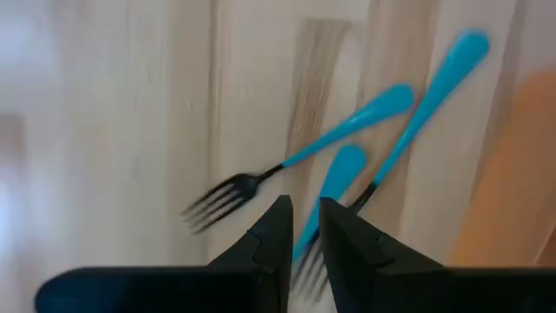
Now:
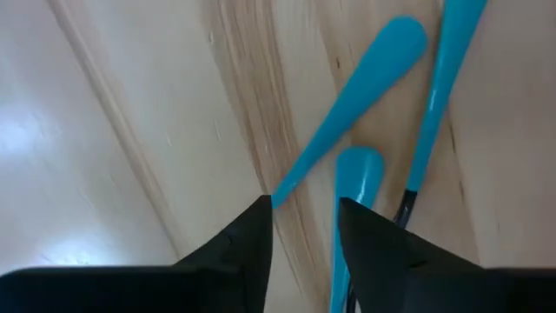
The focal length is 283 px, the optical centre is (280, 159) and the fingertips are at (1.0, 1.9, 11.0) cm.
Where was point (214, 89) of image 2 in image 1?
[285, 79]
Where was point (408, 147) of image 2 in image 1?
[382, 158]
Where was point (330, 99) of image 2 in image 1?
[350, 112]
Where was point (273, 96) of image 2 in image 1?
[317, 99]
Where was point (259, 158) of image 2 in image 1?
[292, 132]
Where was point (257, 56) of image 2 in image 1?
[319, 72]
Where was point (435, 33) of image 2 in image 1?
[420, 95]
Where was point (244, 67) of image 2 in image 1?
[309, 74]
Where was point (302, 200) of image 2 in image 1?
[308, 165]
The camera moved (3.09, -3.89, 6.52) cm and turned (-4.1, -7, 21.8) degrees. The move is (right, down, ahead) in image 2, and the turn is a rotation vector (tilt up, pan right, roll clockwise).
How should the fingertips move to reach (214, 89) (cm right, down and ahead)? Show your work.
In image 1: (285, 79)
Lens distortion: small
With the camera's turn undone = (285, 79) rotated by (4.1, 7, -21.8) degrees = (285, 54)
Shift in x = 285 - 214 = 71 px
Pixels from centre = 285 - 280 = 5 px
Depth = (focal length · move right - pixels from centre · move ahead) / shift = (283 · 3.09 - 5 · 6.52) / 71 = (874.47 - 32.6) / 71 = 841.87 / 71 = 11.9 cm
Right of the camera = (x - centre x) · depth / focal length = (214 - 280) · 11.9 / 283 = -2.8 cm
Down from the camera = (y - centre y) · depth / focal length = (89 - 159) · 11.9 / 283 = -2.9 cm
From the fingertips = (right, down, depth) - fingertips = (-2.8, -2.9, 11.9) - (1.0, 1.9, 11.0) = (-3.8, -4.8, 0.9) cm
Would the fingertips close on that exact spot? no
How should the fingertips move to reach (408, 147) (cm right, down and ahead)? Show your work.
In image 1: (382, 158)
Lens distortion: small
With the camera's turn undone = (382, 158) rotated by (4.1, 7, -21.8) degrees = (411, 91)
Shift in y = 91 - 147 = -56 px
Pixels from centre = 91 - 159 = -68 px
Depth = (focal length · move down - pixels from centre · move ahead) / shift = (283 · (-3.89) - (-68) · 6.52) / (-56) = (-1100.87 - (-443.36)) / (-56) = -657.51 / (-56) = 11.7 cm
Right of the camera = (x - centre x) · depth / focal length = (408 - 280) · 11.7 / 283 = 5.3 cm
Down from the camera = (y - centre y) · depth / focal length = (147 - 159) · 11.7 / 283 = -0.5 cm
From the fingertips = (right, down, depth) - fingertips = (5.3, -0.5, 11.7) - (1.0, 1.9, 11.0) = (4.3, -2.4, 0.7) cm
Would the fingertips close on that exact spot? no
